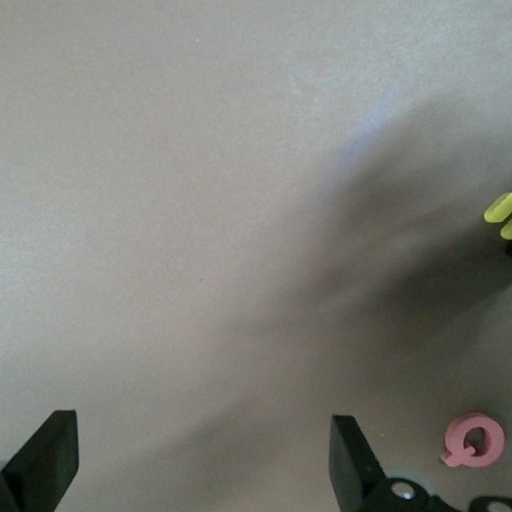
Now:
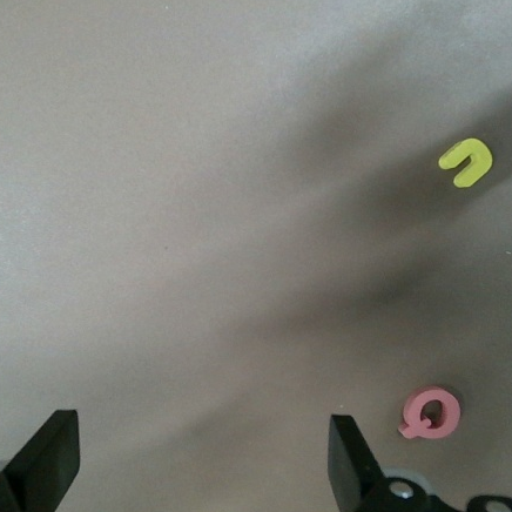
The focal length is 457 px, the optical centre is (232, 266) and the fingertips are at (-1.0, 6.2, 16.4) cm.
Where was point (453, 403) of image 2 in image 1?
[498, 430]
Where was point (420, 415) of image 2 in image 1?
[463, 442]
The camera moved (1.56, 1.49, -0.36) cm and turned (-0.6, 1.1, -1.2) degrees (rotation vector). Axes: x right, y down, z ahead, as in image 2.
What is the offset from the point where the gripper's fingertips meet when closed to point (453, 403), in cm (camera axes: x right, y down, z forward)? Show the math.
In image 1: (498, 430)
Lens distortion: small
Corrected for the turn = (498, 430) rotated by (0.6, -1.1, 1.2) degrees = (482, 428)
Disparity in x = 482 − 453 = 29 px
Pixels from centre = 482 − 232 = 250 px
Depth = (focal length × move right − pixels from centre × move ahead) / disparity = (457 × 1.56 − 250 × (-0.36)) / 29 = (712.92 − (-90)) / 29 = 802.92 / 29 = 27.7 cm
Right of the camera = (x − centre x) × depth / focal length = (453 − 232) × 27.7 / 457 = 13.4 cm
Down from the camera = (y − centre y) × depth / focal length = (403 − 266) × 27.7 / 457 = 8.3 cm
Offset = (right, down, depth) − fingertips = (13.4, 8.3, 27.7) − (-1.0, 6.2, 16.4) = (14.4, 2.1, 11.3) cm
Would the fingertips close on that exact spot? no
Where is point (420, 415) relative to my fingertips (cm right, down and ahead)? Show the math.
In image 1: (463, 442)
Lens distortion: small
Corrected for the turn = (463, 442) rotated by (0.6, -1.1, 1.2) degrees = (448, 440)
Disparity in x = 448 − 420 = 28 px
Pixels from centre = 448 − 232 = 216 px
Depth = (focal length × move right − pixels from centre × move ahead) / disparity = (457 × 1.56 − 216 × (-0.36)) / 28 = (712.92 − (-77.76)) / 28 = 790.68 / 28 = 28.2 cm
Right of the camera = (x − centre x) × depth / focal length = (420 − 232) × 28.2 / 457 = 11.6 cm
Down from the camera = (y − centre y) × depth / focal length = (415 − 266) × 28.2 / 457 = 9.2 cm
Offset = (right, down, depth) − fingertips = (11.6, 9.2, 28.2) − (-1.0, 6.2, 16.4) = (12.6, 3.0, 11.8) cm
Would the fingertips close on that exact spot? no
